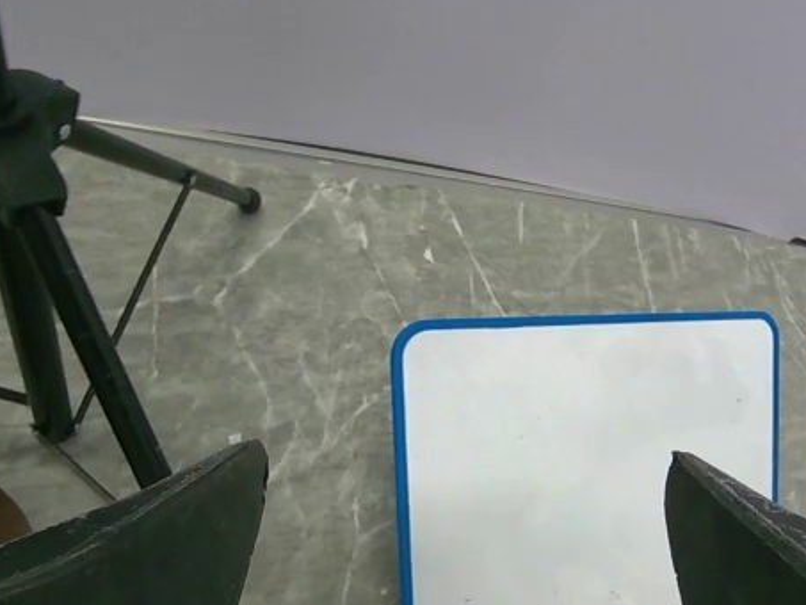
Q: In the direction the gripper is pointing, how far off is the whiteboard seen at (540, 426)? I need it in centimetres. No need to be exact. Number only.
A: 16
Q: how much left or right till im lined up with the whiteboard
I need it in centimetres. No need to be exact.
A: right: 3
